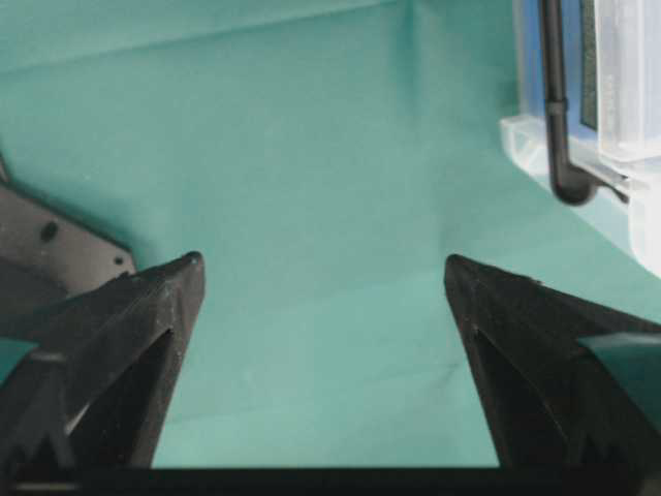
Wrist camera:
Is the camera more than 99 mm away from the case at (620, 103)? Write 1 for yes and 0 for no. 1
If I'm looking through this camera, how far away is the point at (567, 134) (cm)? ~30.0 cm
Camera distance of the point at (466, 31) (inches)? ~14.7 in
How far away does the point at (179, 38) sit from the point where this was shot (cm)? ~35.6 cm
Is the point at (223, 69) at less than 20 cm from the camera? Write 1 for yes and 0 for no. 0
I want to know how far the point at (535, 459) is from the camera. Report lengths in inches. ~4.8 in
